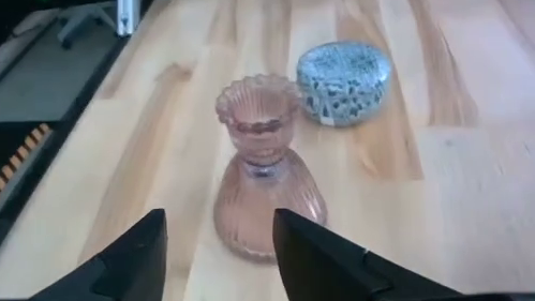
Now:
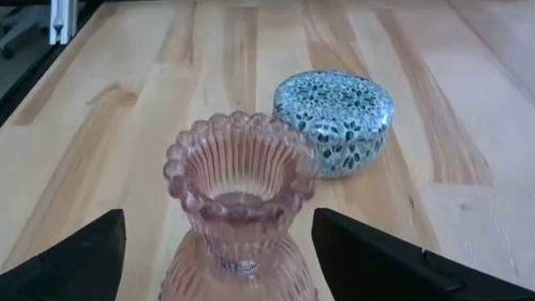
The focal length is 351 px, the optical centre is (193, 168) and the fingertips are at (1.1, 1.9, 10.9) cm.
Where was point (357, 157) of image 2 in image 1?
[360, 107]
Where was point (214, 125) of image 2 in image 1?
[245, 83]
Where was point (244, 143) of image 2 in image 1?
[263, 94]
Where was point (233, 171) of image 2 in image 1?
[257, 109]
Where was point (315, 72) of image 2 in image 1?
[333, 43]
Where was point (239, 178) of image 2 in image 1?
[261, 113]
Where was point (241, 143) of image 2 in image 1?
[262, 94]
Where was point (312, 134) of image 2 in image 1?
[323, 91]
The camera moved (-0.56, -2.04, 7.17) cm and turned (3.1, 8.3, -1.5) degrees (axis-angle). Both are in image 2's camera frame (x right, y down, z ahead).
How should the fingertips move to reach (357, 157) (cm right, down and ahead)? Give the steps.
Same point in image 1: (360, 107)
Lens distortion: small
Corrected for the turn = (360, 107) rotated by (-3.1, -8.3, 1.5) degrees = (301, 133)
Shift in x = 301 - 357 = -56 px
Pixels from centre = 301 - 193 = 108 px
Depth = (focal length * move right - pixels from centre * move ahead) / shift = (351 * (-0.56) - 108 * 7.17) / (-56) = (-196.56 - 774.36) / (-56) = -970.92 / (-56) = 17.3 cm
Right of the camera = (x - centre x) * depth / focal length = (357 - 193) * 17.3 / 351 = 8.1 cm
Down from the camera = (y - centre y) * depth / focal length = (157 - 168) * 17.3 / 351 = -0.5 cm
From the fingertips = (right, down, depth) - fingertips = (8.1, -0.5, 17.3) - (1.1, 1.9, 10.9) = (7.0, -2.4, 6.4) cm
Between the fingers? no
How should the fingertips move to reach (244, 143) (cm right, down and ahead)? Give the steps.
Same point in image 1: (263, 94)
Lens distortion: small
Corrected for the turn = (263, 94) rotated by (-3.1, -8.3, 1.5) degrees = (212, 116)
Shift in x = 212 - 244 = -32 px
Pixels from centre = 212 - 193 = 19 px
Depth = (focal length * move right - pixels from centre * move ahead) / shift = (351 * (-0.56) - 19 * 7.17) / (-32) = (-196.56 - 136.23) / (-32) = -332.79 / (-32) = 10.4 cm
Right of the camera = (x - centre x) * depth / focal length = (244 - 193) * 10.4 / 351 = 1.5 cm
Down from the camera = (y - centre y) * depth / focal length = (143 - 168) * 10.4 / 351 = -0.7 cm
From the fingertips = (right, down, depth) - fingertips = (1.5, -0.7, 10.4) - (1.1, 1.9, 10.9) = (0.4, -2.6, -0.5) cm
Between the fingers? no
